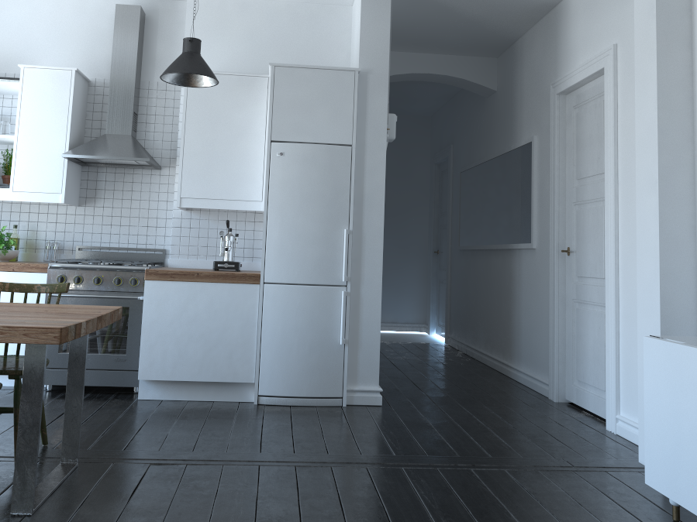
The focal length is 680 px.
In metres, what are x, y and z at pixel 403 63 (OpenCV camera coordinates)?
(0.56, -1.99, 6.72)

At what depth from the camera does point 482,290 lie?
7224 millimetres

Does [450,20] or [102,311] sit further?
[450,20]

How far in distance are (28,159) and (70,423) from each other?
2.55 m

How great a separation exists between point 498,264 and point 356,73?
108 inches

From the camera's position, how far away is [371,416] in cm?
459

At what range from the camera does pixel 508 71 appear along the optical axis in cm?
649

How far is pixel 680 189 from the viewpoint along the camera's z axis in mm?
3572

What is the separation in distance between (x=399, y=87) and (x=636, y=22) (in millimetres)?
4591

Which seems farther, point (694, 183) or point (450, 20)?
point (450, 20)

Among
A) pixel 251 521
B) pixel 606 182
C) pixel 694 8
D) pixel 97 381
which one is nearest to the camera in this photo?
pixel 251 521

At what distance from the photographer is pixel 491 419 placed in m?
4.64

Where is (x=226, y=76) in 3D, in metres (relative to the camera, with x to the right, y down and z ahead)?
(-0.92, -1.39, 5.01)

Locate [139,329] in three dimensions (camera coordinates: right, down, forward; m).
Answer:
(-1.47, 0.48, 4.85)

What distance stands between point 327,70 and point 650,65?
2.14 meters

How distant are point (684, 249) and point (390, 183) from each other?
20.9ft

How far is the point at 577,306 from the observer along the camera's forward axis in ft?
16.8

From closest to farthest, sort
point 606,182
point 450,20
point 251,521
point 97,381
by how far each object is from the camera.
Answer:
point 251,521 → point 606,182 → point 97,381 → point 450,20

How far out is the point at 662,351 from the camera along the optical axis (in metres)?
2.90

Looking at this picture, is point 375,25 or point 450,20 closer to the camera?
point 375,25

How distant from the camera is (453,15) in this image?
5.65 m

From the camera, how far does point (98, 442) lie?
369cm

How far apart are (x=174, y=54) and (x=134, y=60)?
1.20 ft
